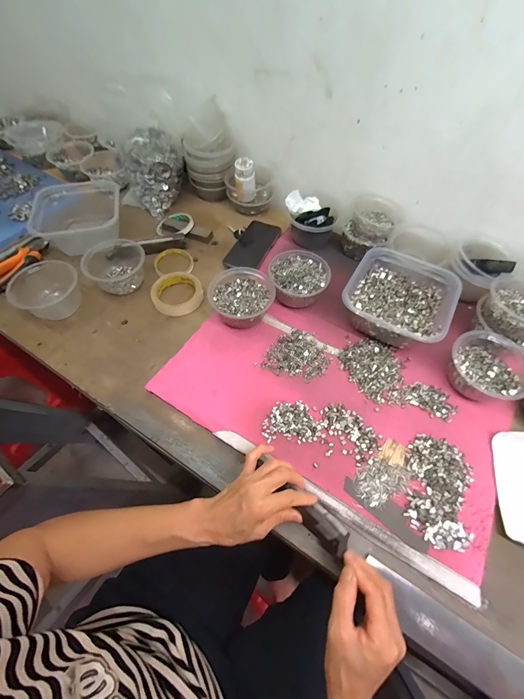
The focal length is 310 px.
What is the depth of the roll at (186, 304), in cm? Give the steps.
Edge pixels: (150, 293), (204, 293)
Physical span ≈ 10.9 cm
Span in pixels = 204 - 150 = 54 px
Distance = focal length × physical span / span in pixels = 310 × 10.9 / 54 = 62.6 cm
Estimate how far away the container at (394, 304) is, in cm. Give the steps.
Edge pixels: (348, 281), (452, 319)
Physical span ≈ 20.2 cm
Span in pixels = √((452 - 348)² + (319 - 281)²) = 111 px
Distance = focal length × physical span / span in pixels = 310 × 20.2 / 111 = 56.4 cm
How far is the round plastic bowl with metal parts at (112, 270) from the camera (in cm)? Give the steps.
Edge pixels: (80, 267), (144, 267)
Physical span ≈ 12.9 cm
Span in pixels = 144 - 80 = 64 px
Distance = focal length × physical span / span in pixels = 310 × 12.9 / 64 = 62.5 cm
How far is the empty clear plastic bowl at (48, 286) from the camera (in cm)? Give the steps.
Edge pixels: (5, 292), (81, 292)
Physical span ≈ 14.3 cm
Span in pixels = 81 - 5 = 76 px
Distance = focal length × physical span / span in pixels = 310 × 14.3 / 76 = 58.3 cm
